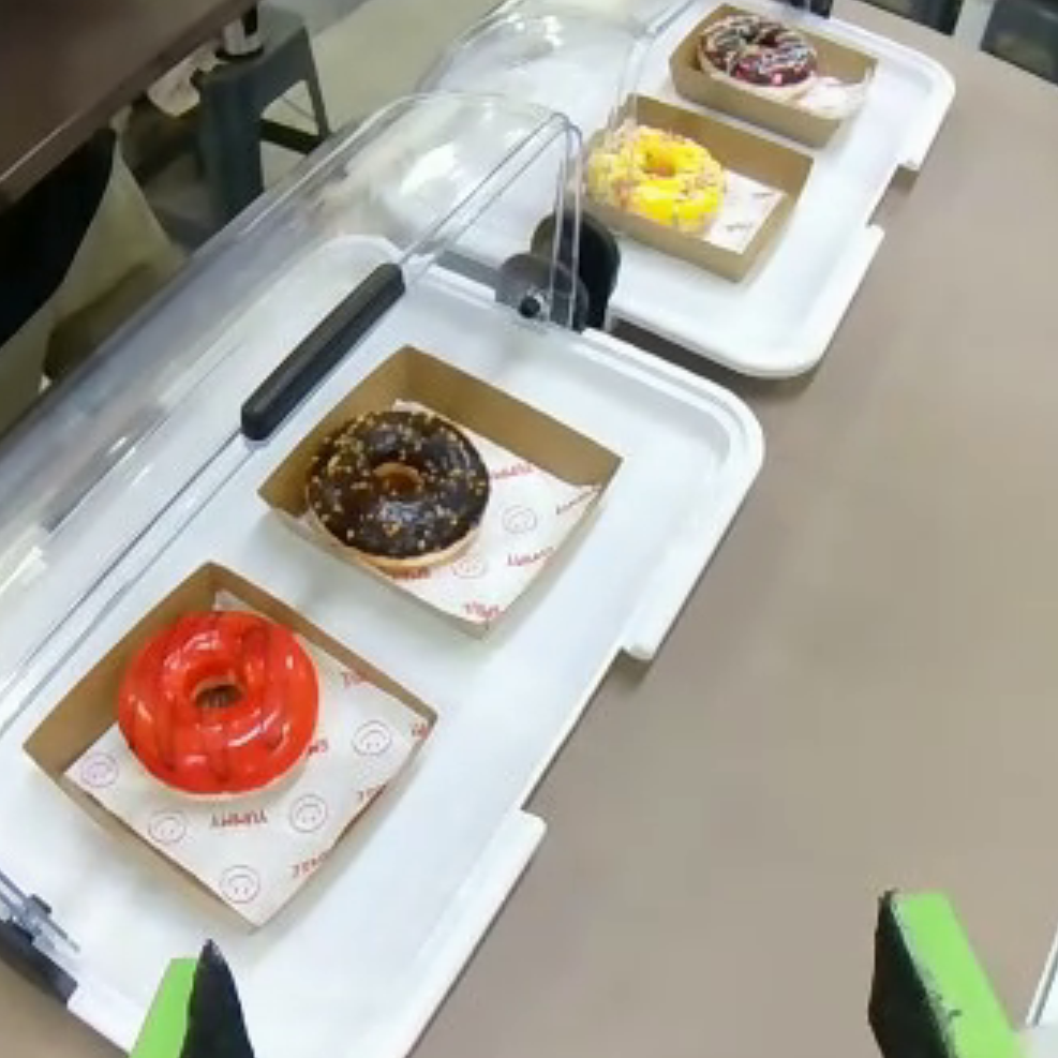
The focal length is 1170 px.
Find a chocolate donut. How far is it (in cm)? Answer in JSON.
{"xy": [400, 480], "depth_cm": 58.8}
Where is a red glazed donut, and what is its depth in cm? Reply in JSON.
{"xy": [220, 689], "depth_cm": 51.9}
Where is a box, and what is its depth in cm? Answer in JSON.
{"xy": [844, 62], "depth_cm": 85.0}
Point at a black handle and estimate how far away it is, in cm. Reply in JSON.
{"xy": [371, 300], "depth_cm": 42.0}
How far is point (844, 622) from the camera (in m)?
0.589
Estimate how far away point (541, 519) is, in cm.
60.5
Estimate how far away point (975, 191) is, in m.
0.798
